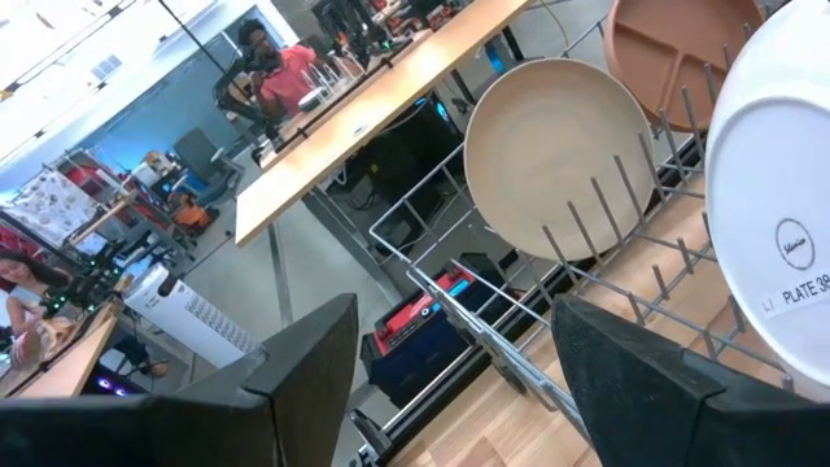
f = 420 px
Let me know whether the tan plate at (558, 116) exceeds 120 mm in width. Answer yes or no. Yes.
How much distance separates the camera from the white plate at (768, 162)? (in mm) That's 190 mm.
Roughly how far is the white plate at (768, 162) from the tan plate at (558, 116) in the actual scene? (in mm) I'd say 237 mm.
